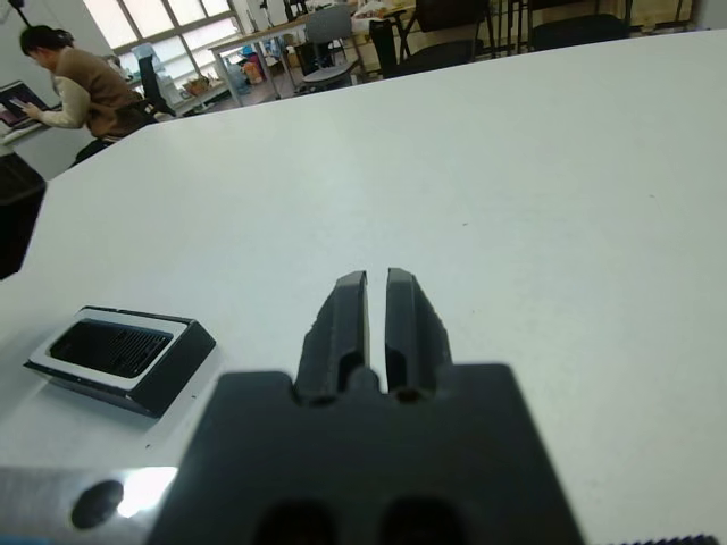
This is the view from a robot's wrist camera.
> In the actual world, the point at (553, 86) is how far from the point at (611, 200)? Use mm. Tell me briefly.
Close to 247 mm.
> In the actual world, the point at (210, 302) is how far from the point at (304, 310)? Use mm. Tell me briefly.
Close to 77 mm.
> In the actual world, the point at (404, 262) is how far from the point at (508, 16)? Use mm. Tell me briefly.
Close to 2697 mm.
> What's the range from the camera to the point at (404, 262)? Use mm. Tell me briefly.
Somewhere near 215 mm.
> Checking: how far is the point at (304, 310) from my camera right now? Use mm. Answer in a sentence.
That's 205 mm.
> Which one's further back, the point at (674, 469) or the point at (553, 86)? Answer in a sentence.
I'd go with the point at (553, 86).
> What's the camera's distance to the point at (611, 200)? Use mm. Answer in a sentence.
Its depth is about 212 mm.
